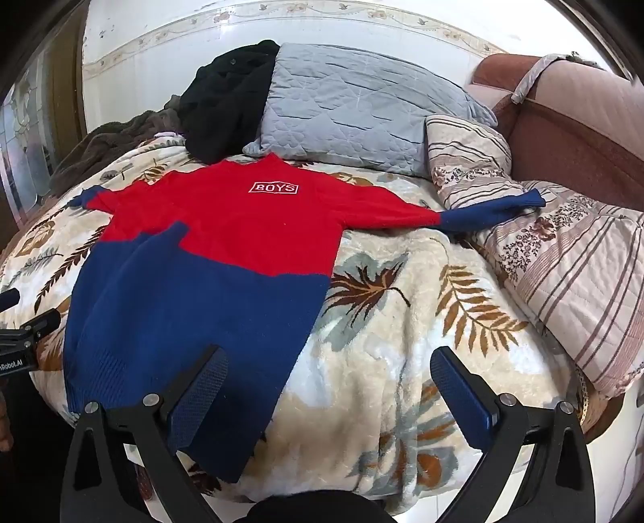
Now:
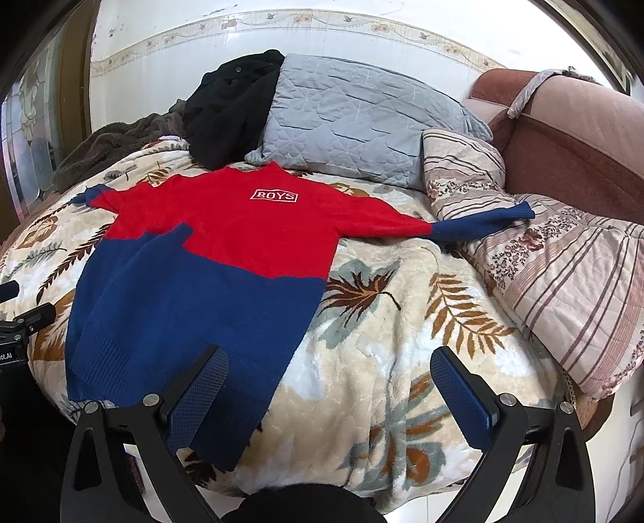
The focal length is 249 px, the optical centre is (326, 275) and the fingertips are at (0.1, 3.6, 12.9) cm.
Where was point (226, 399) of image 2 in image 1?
[228, 406]
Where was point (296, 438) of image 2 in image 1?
[302, 447]
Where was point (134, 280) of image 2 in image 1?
[129, 284]
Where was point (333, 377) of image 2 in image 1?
[340, 383]
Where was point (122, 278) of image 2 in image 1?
[118, 282]
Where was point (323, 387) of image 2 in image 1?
[329, 394]
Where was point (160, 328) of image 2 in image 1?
[158, 334]
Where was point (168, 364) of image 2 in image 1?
[167, 373]
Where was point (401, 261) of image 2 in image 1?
[410, 254]
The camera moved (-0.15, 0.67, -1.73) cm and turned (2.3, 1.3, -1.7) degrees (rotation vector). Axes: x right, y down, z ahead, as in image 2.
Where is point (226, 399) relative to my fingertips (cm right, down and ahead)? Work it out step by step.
Match in image 1: (228, 406)
Lens distortion: too large to triangulate
Estimated depth ≈ 17.4 cm
Right of the camera ≈ -8.2 cm
Down from the camera ≈ 10.2 cm
From the fingertips = (right, down, depth) - fingertips = (-8.2, 10.2, 17.4) - (0.1, 3.6, 12.9) = (-8.3, 6.6, 4.5) cm
Between the fingers? no
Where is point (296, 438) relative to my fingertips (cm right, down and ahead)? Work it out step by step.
Match in image 1: (302, 447)
Lens distortion: too large to triangulate
Estimated depth ≈ 17.2 cm
Right of the camera ≈ -2.5 cm
Down from the camera ≈ 13.5 cm
From the fingertips = (right, down, depth) - fingertips = (-2.5, 13.5, 17.2) - (0.1, 3.6, 12.9) = (-2.6, 9.9, 4.3) cm
Between the fingers? no
